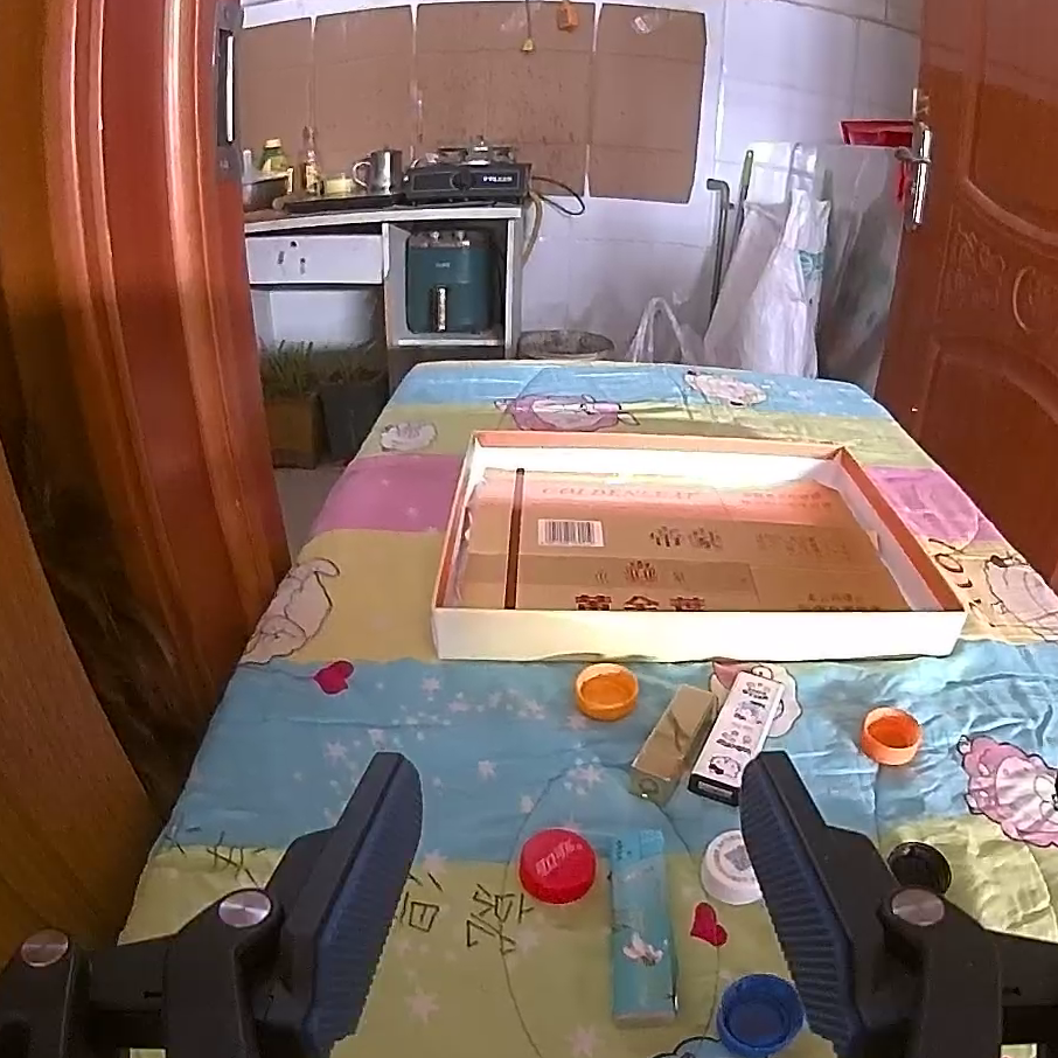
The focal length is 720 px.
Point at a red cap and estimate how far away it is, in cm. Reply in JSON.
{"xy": [557, 867], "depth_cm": 26.1}
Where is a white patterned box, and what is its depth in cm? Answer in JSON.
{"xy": [744, 732], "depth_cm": 32.6}
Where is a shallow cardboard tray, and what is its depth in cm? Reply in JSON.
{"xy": [697, 633], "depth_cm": 36.9}
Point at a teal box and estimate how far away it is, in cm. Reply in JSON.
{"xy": [641, 931], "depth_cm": 24.4}
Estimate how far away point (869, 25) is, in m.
1.67
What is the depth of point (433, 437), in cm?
61.3
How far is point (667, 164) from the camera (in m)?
1.97
